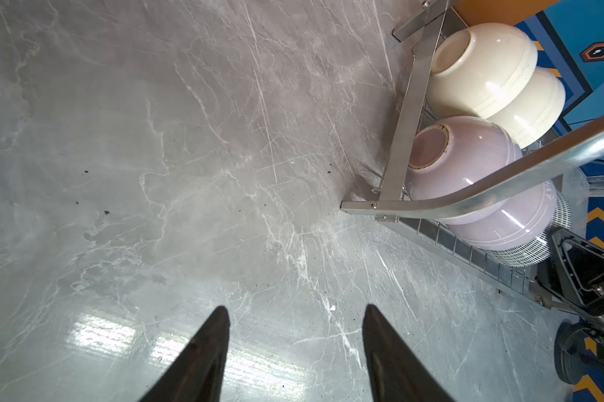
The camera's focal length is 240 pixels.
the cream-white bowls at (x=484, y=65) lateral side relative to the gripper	right
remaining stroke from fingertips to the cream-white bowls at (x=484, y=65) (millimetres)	216
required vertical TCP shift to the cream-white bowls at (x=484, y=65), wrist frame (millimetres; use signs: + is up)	+75
